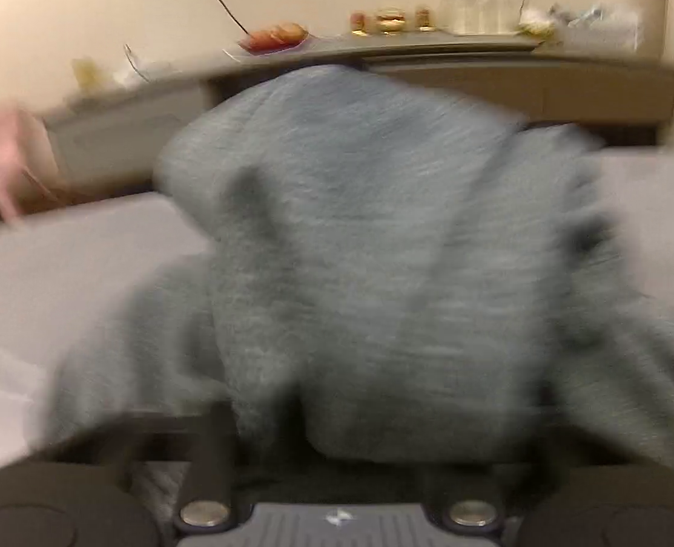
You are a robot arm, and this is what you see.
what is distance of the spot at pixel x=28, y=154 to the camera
1.52 m
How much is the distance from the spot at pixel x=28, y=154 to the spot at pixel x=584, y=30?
2.23 m
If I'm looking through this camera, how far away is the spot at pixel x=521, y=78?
1.17 m
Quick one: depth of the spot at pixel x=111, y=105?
1.16 m
